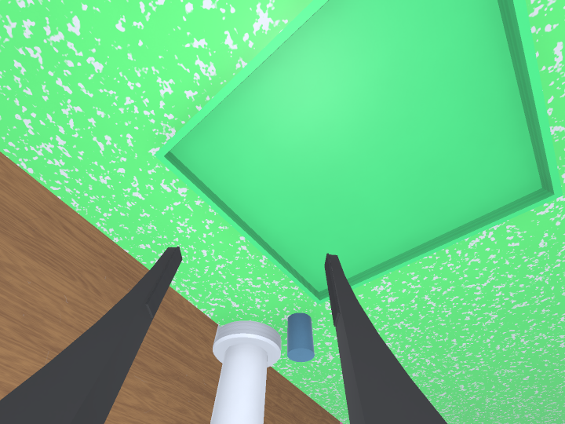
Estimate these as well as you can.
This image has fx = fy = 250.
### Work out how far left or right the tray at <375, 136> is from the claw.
Right by 7.7 cm

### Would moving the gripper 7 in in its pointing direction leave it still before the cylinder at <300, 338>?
No

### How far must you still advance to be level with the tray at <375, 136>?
Approx. 11.2 cm

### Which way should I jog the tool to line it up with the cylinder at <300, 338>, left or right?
Right

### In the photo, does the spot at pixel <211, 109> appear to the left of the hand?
Yes

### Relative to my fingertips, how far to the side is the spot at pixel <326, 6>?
Right by 3.4 cm

